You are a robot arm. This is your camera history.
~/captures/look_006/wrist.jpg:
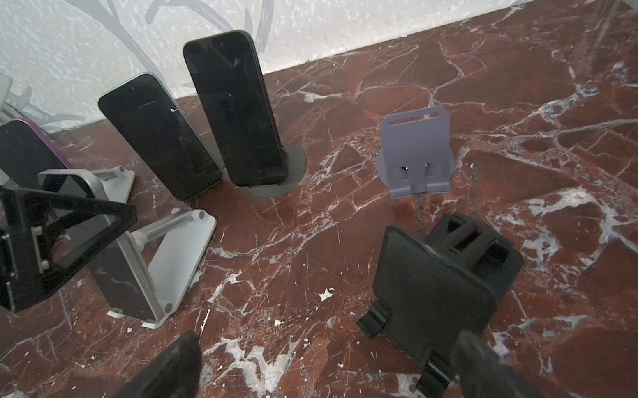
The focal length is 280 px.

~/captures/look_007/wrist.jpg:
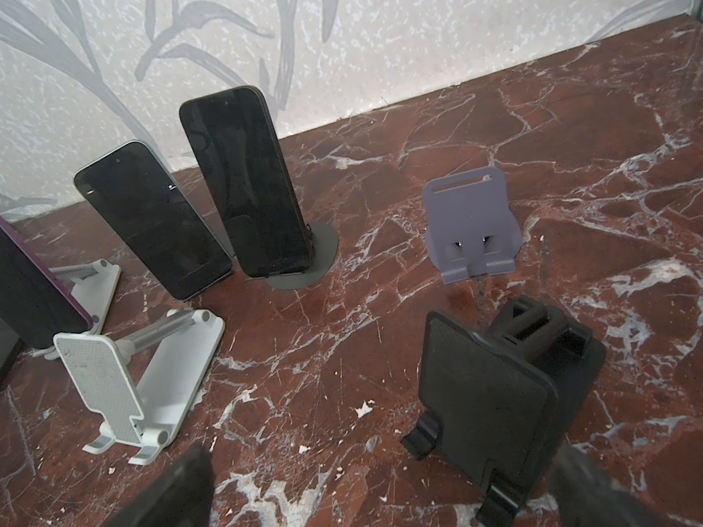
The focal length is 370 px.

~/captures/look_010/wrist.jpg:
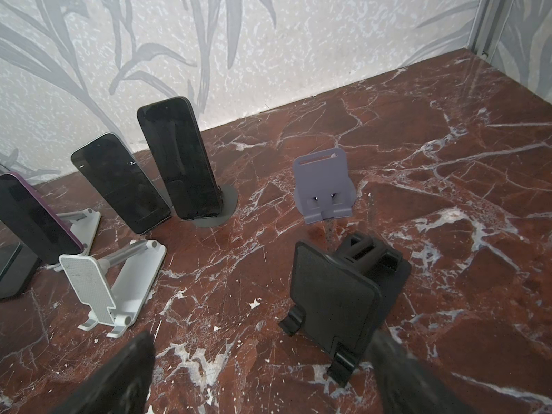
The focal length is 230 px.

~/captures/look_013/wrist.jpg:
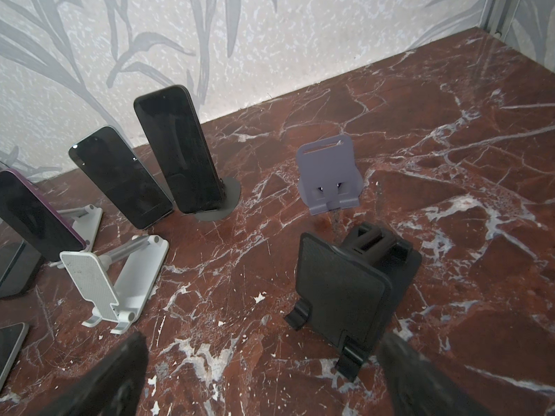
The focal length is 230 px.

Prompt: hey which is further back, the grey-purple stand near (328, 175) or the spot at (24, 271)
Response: The spot at (24, 271) is further away.

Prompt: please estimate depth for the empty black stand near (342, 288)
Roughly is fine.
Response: That's 17 cm.

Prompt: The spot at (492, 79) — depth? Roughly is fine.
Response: The depth is 35 cm.

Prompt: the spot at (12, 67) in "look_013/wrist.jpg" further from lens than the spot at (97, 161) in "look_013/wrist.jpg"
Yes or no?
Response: yes

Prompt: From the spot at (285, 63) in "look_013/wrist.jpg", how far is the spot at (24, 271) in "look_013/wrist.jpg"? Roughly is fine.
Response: 63 cm or so.

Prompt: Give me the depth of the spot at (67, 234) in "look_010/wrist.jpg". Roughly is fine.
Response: That's 35 cm.

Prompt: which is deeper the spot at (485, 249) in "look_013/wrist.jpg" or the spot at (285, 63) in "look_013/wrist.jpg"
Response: My answer is the spot at (285, 63) in "look_013/wrist.jpg".

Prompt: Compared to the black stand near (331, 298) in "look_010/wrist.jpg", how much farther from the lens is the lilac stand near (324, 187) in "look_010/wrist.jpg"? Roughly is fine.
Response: The lilac stand near (324, 187) in "look_010/wrist.jpg" sits 10 cm further back.

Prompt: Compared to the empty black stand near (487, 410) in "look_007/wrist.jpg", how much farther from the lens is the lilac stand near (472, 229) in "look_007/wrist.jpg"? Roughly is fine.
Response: It's 9 cm farther away.

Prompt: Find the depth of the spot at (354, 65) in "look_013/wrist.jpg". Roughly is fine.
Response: It's about 50 cm away.

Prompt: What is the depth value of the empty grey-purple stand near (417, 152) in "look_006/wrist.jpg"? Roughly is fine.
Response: Estimated at 25 cm.

